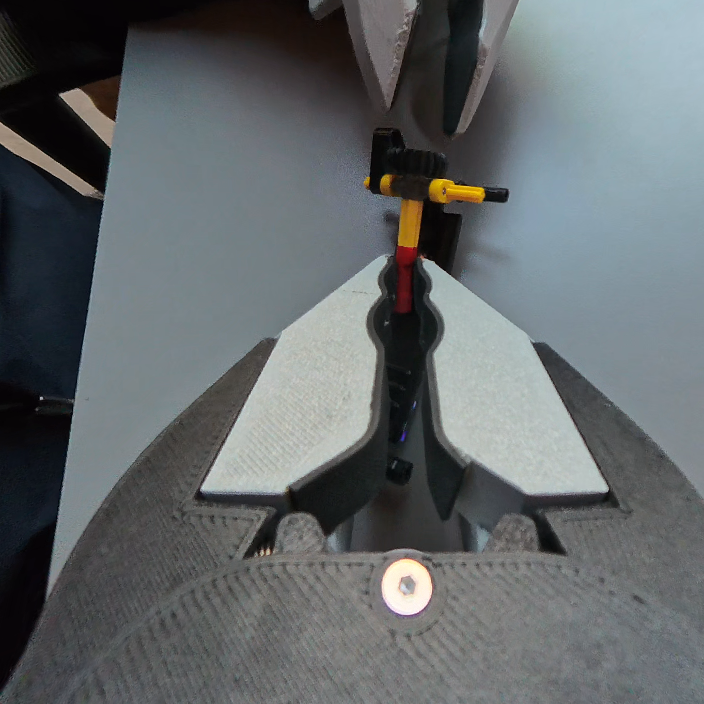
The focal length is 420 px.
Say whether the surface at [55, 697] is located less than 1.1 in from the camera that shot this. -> no
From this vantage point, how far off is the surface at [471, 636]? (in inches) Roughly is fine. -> 2 in
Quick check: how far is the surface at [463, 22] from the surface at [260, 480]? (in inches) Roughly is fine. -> 6 in
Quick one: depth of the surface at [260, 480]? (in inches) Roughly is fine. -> 3 in
